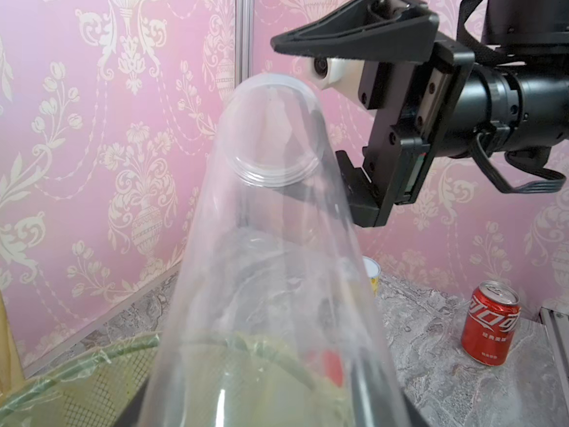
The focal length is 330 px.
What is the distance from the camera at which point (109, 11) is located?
50.4 cm

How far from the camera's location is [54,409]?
0.196 meters

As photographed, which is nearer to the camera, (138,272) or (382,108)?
(382,108)

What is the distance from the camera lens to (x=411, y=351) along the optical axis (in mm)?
597

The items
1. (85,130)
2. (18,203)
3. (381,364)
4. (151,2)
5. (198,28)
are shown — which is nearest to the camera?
(381,364)

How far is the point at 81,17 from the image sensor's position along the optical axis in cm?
47.0

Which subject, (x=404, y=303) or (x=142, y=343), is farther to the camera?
(x=404, y=303)

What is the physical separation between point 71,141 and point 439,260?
0.774m

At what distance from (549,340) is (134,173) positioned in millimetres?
818

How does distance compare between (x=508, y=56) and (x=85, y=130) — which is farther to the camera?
(x=85, y=130)

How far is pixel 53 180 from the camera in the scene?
0.498m

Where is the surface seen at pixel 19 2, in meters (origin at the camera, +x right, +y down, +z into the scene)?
(-0.356, -0.264, 0.399)

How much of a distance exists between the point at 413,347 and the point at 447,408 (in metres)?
0.104

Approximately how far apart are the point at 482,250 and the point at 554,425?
308mm

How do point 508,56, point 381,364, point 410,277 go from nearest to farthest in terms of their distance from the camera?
point 381,364 → point 508,56 → point 410,277

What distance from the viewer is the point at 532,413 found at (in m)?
0.514

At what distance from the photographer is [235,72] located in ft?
2.705

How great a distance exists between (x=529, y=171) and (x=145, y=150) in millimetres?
610

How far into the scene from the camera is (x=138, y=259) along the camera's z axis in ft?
2.280

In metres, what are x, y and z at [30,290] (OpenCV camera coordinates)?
(-0.403, 0.113, 0.514)

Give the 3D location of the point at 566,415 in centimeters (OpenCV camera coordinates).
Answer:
(39.8, 26.4, 51.6)

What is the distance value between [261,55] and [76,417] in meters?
0.782

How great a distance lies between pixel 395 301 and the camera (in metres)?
0.708
